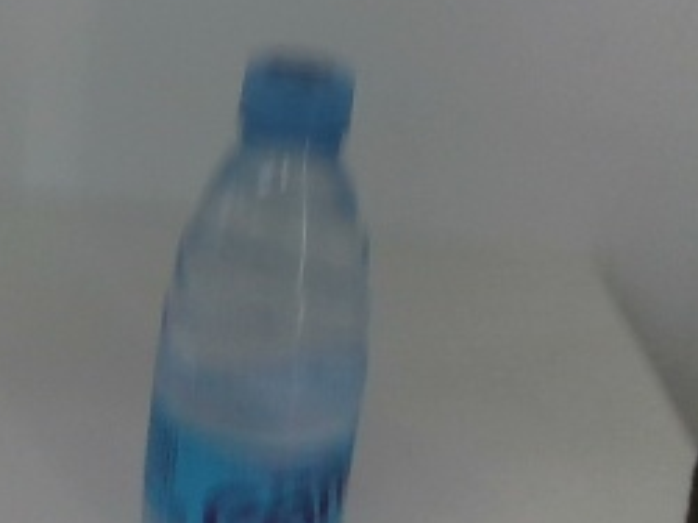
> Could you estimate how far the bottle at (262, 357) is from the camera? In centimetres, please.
The camera is 35.8 cm from the bottle at (262, 357).
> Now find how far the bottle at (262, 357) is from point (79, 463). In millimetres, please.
Just about 124 mm.
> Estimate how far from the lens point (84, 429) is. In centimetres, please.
Looks like 46.6 cm.
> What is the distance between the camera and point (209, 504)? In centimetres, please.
Depth: 37.0 cm.
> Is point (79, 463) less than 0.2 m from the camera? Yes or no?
no
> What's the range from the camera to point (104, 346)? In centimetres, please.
Roughly 52.3 cm.
